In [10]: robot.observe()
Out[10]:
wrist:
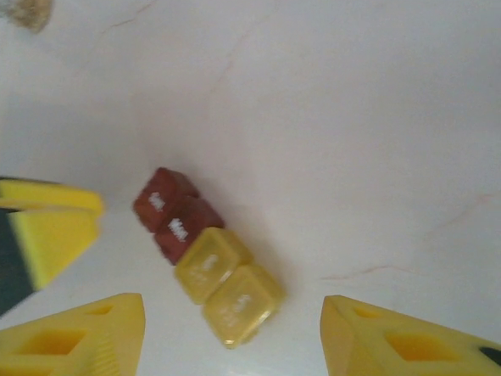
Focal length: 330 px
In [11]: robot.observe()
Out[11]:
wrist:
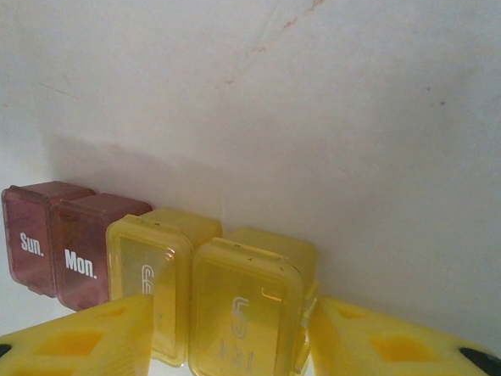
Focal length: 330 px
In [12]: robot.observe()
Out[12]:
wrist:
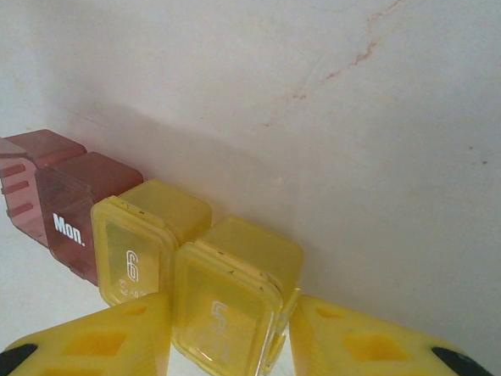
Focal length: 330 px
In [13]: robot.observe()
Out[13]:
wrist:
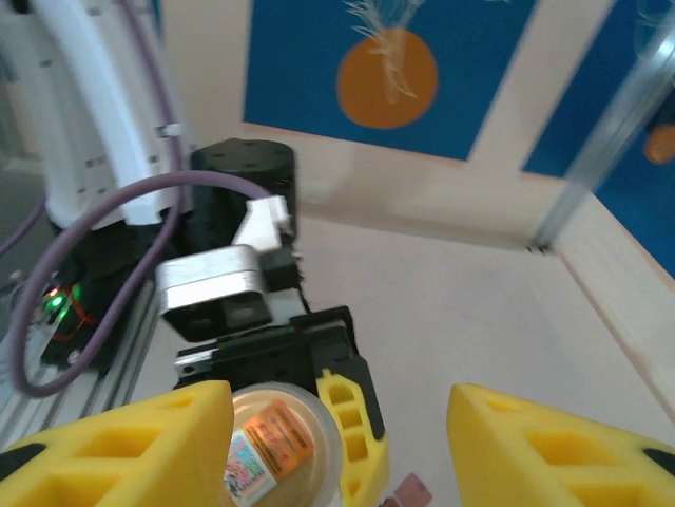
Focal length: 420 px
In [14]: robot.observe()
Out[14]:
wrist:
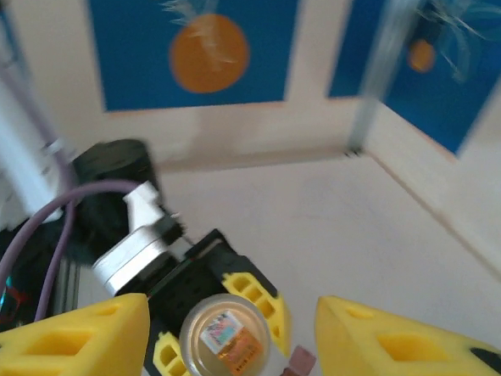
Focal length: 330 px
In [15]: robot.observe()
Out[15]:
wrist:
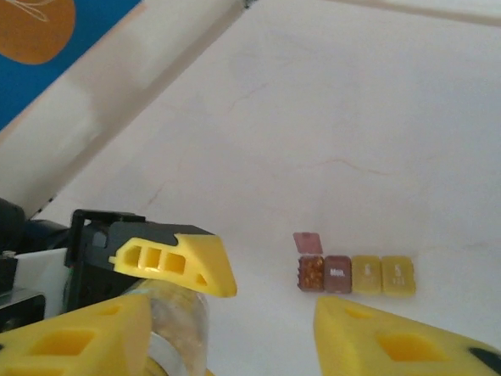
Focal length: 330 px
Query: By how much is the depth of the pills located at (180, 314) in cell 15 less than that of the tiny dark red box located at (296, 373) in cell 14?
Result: 27.0 centimeters
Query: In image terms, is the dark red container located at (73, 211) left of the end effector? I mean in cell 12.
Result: yes
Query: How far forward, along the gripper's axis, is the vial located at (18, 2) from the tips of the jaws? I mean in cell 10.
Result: approx. 32.5 centimeters
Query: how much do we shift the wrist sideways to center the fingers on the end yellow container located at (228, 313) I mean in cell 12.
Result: 0.1 centimeters left
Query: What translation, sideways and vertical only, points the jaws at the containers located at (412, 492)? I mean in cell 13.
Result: 6.8 centimeters right, 29.6 centimeters down
